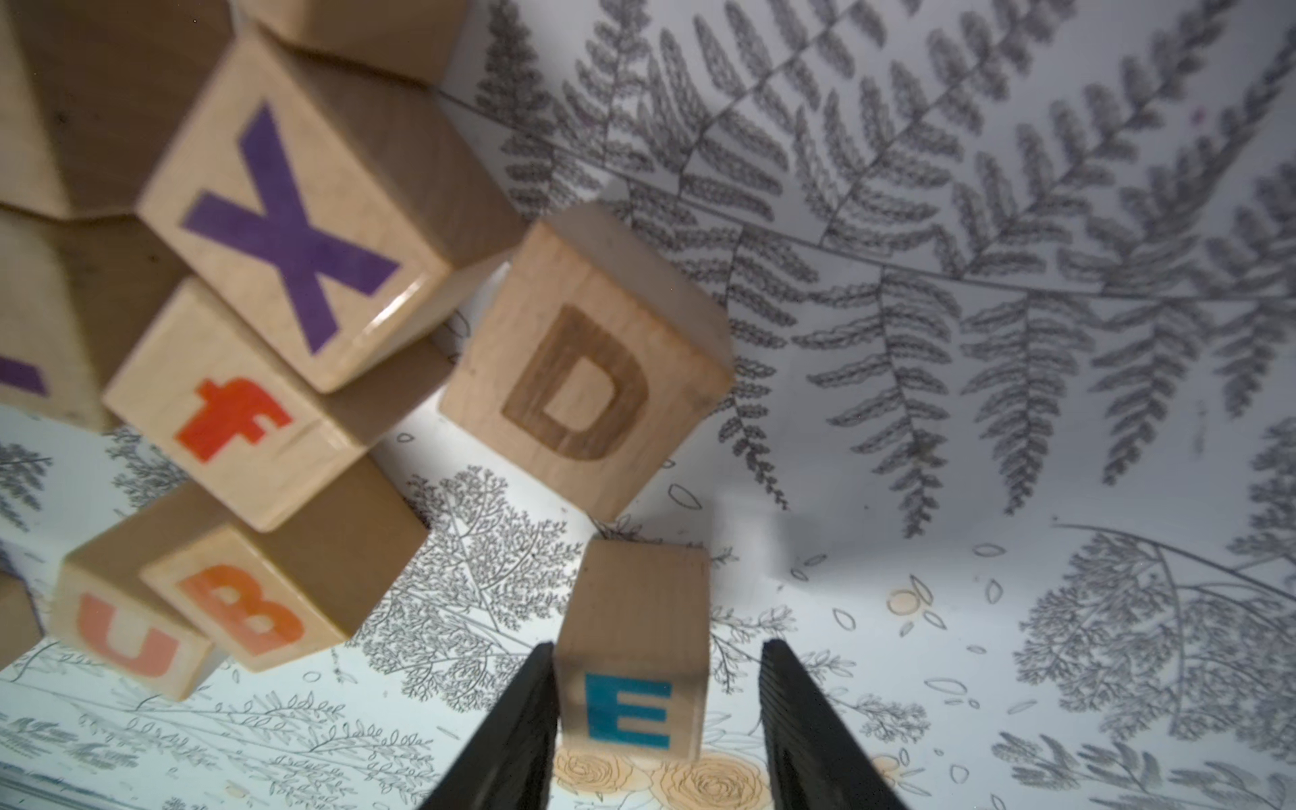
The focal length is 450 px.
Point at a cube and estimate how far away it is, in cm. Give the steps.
Location: (632, 653)
Edges: (558, 639), (708, 656)
Apparent size = sqrt((708 - 558)**2 + (656 - 639)**2) = 151 px
Real size ~ 2.8 cm
Distance = focal length * real size / apparent size = 450 * 2.8 / 151 = 8.3 cm
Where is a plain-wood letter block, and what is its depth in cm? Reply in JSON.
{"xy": [321, 195], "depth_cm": 5.2}
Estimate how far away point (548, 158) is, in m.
0.07
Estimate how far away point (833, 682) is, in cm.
12.2
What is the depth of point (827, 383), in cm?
8.6
